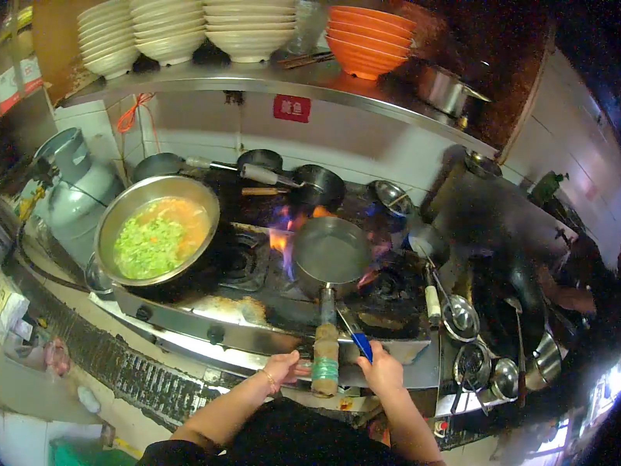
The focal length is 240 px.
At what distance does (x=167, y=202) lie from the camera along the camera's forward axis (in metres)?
0.615

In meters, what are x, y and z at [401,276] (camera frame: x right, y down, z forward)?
(0.275, 0.129, 0.675)

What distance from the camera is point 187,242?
533mm

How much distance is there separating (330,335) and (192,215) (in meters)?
0.471

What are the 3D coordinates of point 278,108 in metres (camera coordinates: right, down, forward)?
(-0.114, -0.481, 0.832)

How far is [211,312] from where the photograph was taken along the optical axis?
0.512 meters

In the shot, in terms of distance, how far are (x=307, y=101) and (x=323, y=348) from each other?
828mm

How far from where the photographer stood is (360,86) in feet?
1.410

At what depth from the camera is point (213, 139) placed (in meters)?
0.932

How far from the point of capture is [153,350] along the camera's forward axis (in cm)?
109.0

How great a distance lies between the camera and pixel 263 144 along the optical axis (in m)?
0.958

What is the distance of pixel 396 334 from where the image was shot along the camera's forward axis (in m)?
0.544

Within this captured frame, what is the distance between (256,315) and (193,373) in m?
0.953

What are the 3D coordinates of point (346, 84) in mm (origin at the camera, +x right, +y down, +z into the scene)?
(83, -309, 427)

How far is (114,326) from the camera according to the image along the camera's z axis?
1.247 meters
